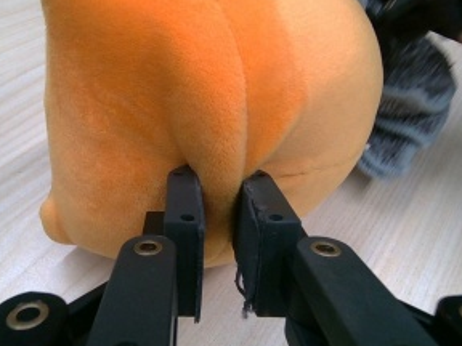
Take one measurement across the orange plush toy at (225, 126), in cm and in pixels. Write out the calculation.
True size ≈ 10.7 cm
Edge pixels: (47, 126), (371, 126)
Size in pixels = 371 − 47 = 324 px
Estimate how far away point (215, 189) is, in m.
0.095
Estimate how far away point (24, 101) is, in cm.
21.2
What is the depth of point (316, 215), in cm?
18.2
